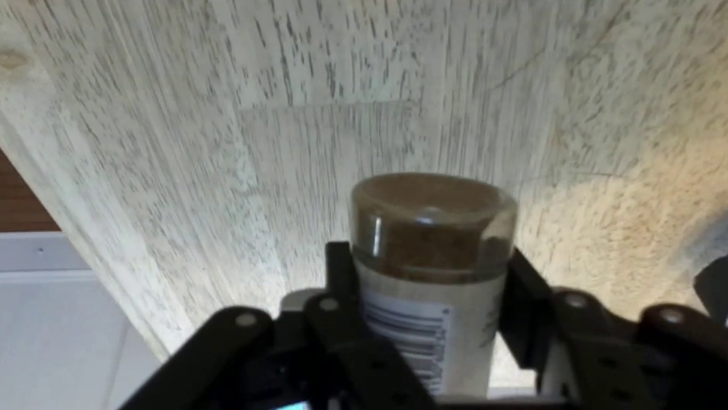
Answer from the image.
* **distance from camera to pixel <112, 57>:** 18.6cm.
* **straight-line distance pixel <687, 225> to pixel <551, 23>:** 13.7cm.
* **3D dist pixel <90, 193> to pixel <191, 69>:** 9.0cm.
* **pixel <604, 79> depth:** 20.1cm.
